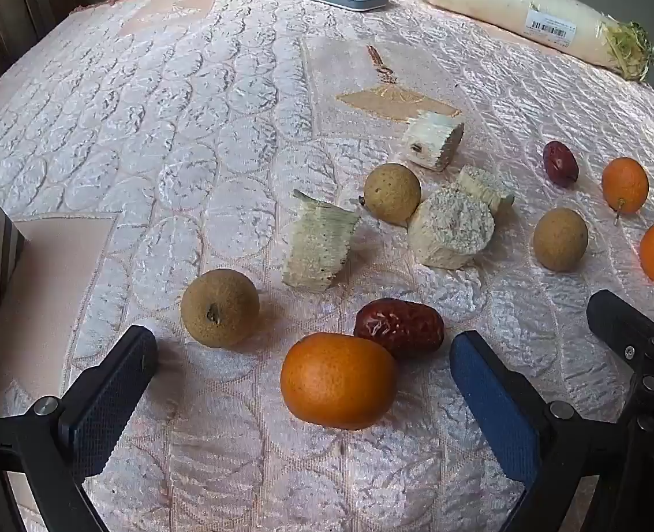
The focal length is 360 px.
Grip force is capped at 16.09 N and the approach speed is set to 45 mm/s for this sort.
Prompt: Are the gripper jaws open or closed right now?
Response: The jaws are open, with a wide gap between them.

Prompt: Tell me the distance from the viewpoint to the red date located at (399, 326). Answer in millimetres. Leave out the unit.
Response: 106

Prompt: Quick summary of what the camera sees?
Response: A gripper reaches over a shiny quilted cloth scattered with orange citrus fruits, wrinkled red dates, round brown fruits and pale dried chunks, with a long white radish-like vegetable at the back.

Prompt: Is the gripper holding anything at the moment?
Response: No, nothing is held between the jaws.

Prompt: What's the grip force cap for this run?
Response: 16.09 N

